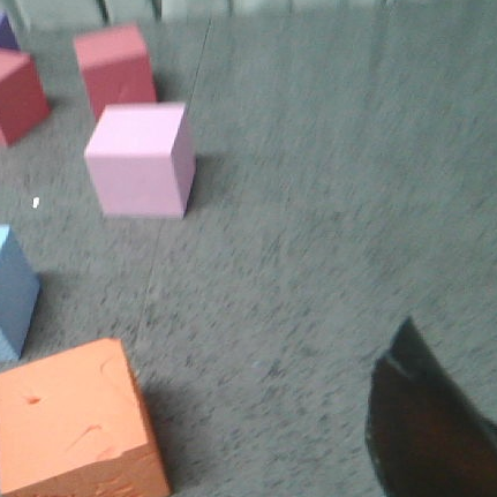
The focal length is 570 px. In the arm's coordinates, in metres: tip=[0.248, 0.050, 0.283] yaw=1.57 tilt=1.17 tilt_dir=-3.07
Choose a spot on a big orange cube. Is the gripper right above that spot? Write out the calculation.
Big orange cube: pixel (77, 450)
Going straight down, the gripper lands: below the picture
Gap right in the picture ≈ -0.063 m
Gap up in the picture ≈ 0.053 m
Picture right, in the arm's axes = (cos(yaw), sin(yaw)) = (cos(1.57), sin(1.57)) = (0.001, 1.000)
Picture up, in the arm's axes = (-sin(yaw), cos(yaw)) = (-1.000, 0.001)
Move = gap right × picture right + gap up × picture up = -0.063 × (0.001, 1.000) + 0.053 × (-1.000, 0.001) = (-0.053, -0.063) m
Goal = tip + move = (0.248, 0.050) + (-0.053, -0.063) = (0.195, -0.013) m
Distance to move = √((-0.053)² + (-0.063)²) = 0.082 m
Lined up (within 0.02 m)? 0.082 ≥ 0.02, so no
